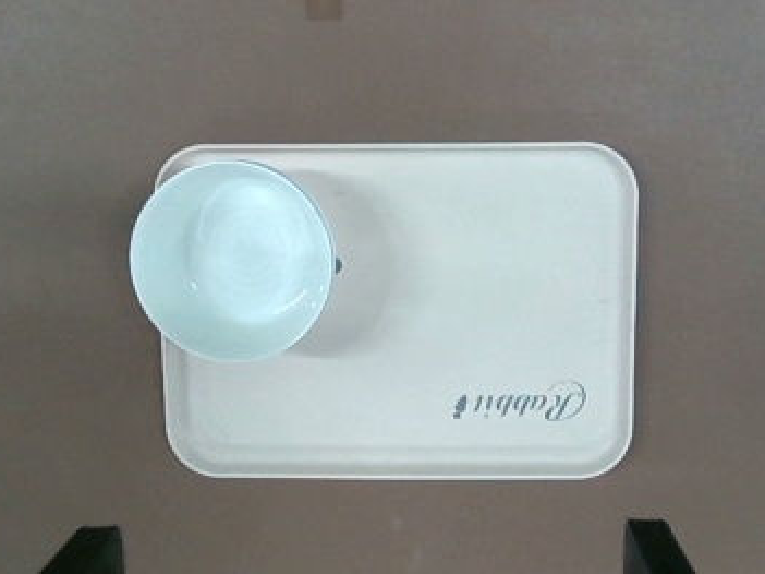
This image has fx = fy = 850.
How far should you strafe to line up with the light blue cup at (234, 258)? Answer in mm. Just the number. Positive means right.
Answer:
-115
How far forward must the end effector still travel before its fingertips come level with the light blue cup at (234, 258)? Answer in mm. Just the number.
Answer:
370
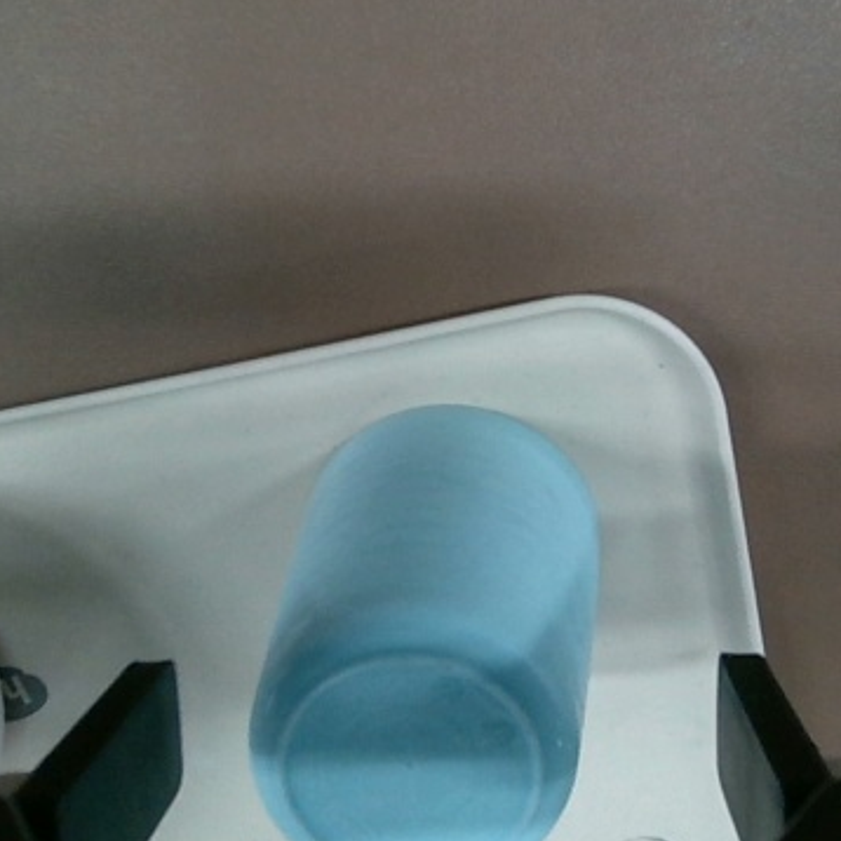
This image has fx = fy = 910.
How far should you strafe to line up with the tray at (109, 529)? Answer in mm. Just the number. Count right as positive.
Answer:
-92
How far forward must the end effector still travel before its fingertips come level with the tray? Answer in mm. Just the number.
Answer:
67
